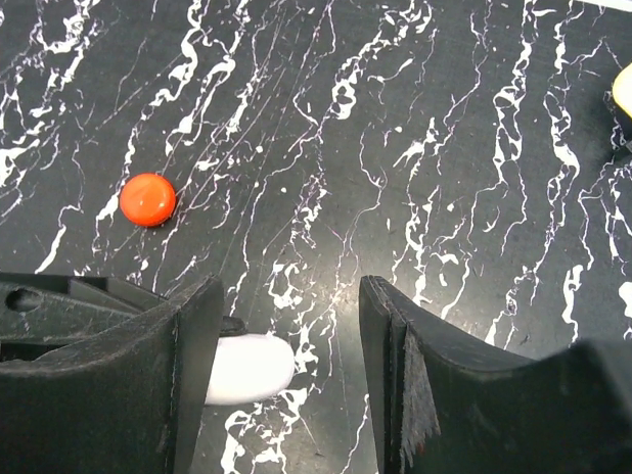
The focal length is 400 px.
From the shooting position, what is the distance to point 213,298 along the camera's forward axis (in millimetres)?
130

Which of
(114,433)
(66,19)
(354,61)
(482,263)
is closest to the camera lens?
(114,433)

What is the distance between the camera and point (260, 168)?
1.270ft

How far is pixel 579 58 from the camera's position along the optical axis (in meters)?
0.40

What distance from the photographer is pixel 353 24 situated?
0.42 m

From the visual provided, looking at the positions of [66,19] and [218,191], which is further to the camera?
[66,19]

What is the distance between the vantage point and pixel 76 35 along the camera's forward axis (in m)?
0.43

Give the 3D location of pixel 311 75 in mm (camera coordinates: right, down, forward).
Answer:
(-5, -164, 407)

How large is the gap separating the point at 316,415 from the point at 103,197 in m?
0.28

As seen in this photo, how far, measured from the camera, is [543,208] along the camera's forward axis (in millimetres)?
367

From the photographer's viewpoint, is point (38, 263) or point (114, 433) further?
point (38, 263)

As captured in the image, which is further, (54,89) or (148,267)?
(54,89)

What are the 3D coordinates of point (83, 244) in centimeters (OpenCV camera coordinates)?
(-22.1, 0.7, 37.8)

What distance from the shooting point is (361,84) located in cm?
40.3

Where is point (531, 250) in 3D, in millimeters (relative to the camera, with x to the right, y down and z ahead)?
(193, 12, 359)

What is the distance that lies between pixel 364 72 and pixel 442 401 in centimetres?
39.4

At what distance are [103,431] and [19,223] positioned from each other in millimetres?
415

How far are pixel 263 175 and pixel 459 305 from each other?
0.21m

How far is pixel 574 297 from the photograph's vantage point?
0.35 metres

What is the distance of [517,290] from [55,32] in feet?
1.77

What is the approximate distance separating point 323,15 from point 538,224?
0.30m

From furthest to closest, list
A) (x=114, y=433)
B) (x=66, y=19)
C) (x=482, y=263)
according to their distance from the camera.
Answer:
(x=66, y=19), (x=482, y=263), (x=114, y=433)

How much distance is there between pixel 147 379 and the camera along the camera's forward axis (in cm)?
7.6
